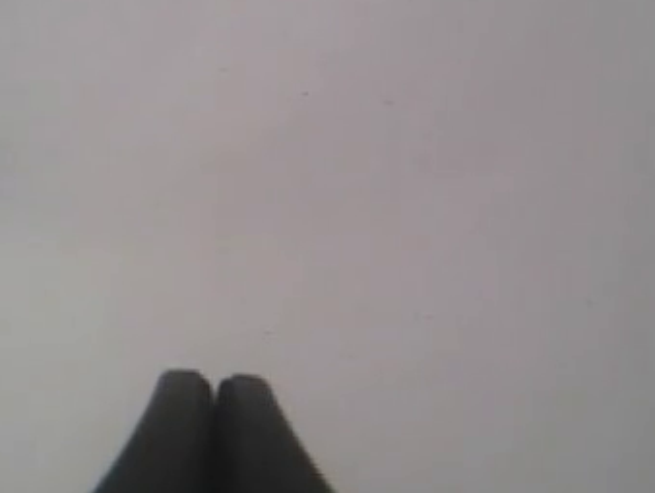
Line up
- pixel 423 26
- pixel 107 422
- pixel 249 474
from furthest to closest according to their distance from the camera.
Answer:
pixel 423 26 > pixel 107 422 > pixel 249 474

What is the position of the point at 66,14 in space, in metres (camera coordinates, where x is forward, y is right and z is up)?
(0.311, -0.087, 0.078)

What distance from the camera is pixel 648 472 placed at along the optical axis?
0.291 meters

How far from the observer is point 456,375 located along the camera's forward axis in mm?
293

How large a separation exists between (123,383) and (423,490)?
93 millimetres

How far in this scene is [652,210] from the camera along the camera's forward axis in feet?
1.015

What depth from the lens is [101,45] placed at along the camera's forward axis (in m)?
0.310

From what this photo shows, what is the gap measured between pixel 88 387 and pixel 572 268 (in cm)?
15.1

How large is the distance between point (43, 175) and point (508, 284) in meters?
0.149

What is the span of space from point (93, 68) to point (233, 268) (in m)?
0.082

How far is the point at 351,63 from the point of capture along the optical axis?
31.4 cm

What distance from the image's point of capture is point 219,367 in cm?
28.9

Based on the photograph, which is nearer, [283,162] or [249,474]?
[249,474]

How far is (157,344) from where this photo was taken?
289mm

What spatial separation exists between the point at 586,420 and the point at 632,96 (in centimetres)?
10.3

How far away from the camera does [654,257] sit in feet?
1.004

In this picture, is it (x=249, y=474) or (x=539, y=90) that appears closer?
(x=249, y=474)

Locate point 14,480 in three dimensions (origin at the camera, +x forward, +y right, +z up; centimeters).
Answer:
(27.7, -9.2, -6.9)

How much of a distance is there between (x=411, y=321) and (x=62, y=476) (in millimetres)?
113

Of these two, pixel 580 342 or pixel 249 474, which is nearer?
pixel 249 474

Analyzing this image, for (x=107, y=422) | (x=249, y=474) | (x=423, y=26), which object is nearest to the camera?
(x=249, y=474)

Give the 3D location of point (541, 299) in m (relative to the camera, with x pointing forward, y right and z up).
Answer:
(0.300, 0.064, -0.016)

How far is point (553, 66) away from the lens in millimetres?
318
